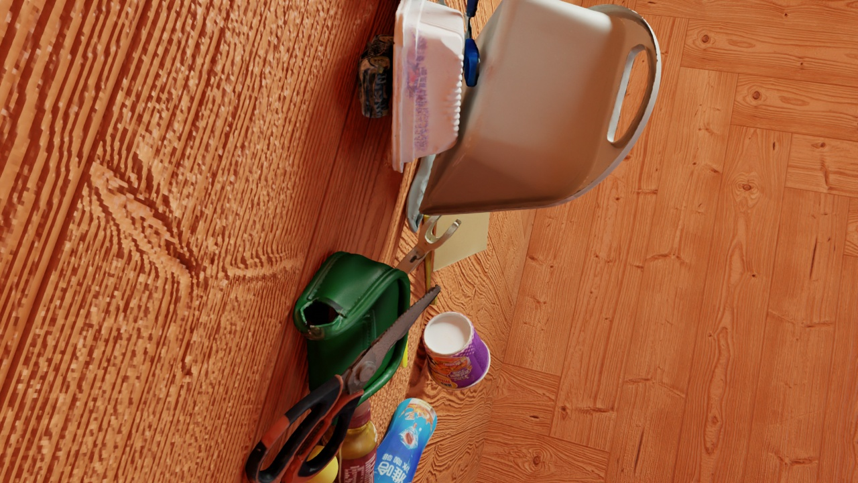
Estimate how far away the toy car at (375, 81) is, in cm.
53.3
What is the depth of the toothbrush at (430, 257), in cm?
91.5
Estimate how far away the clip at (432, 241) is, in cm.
76.6
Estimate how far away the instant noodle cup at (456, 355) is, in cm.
101.7
